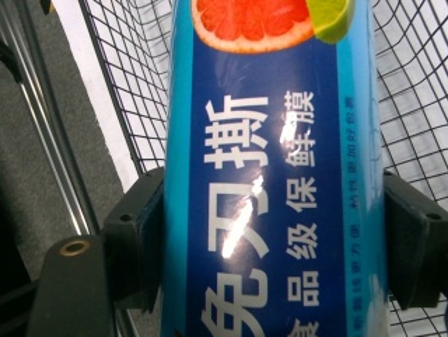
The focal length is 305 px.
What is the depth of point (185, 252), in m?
0.067
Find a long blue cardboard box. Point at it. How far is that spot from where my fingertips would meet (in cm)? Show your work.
Where the fingertips would meet: pixel (259, 188), depth: about 11.4 cm
Long blue cardboard box: pixel (273, 182), depth: about 6.3 cm
Ahead = object depth - fingertip depth = 6.3 - 11.4 = -5.1 cm
Right of the fingertips: about -0.1 cm
Down from the fingertips: about -0.4 cm
Distance = sqrt(ahead^2 + right^2 + down^2) = sqrt((-5.1)^2 + (-0.1)^2 + (-0.4)^2) = 5.1 cm
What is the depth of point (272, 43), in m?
0.065
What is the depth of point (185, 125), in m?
0.069
